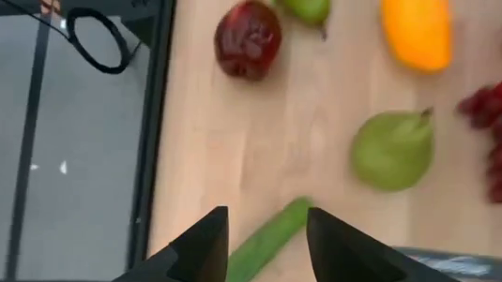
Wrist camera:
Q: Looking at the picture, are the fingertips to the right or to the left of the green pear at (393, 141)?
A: left
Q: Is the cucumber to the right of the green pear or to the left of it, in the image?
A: left
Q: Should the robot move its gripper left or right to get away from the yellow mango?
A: left
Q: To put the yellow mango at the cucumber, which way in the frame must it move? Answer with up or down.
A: down
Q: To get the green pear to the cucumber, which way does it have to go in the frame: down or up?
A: down
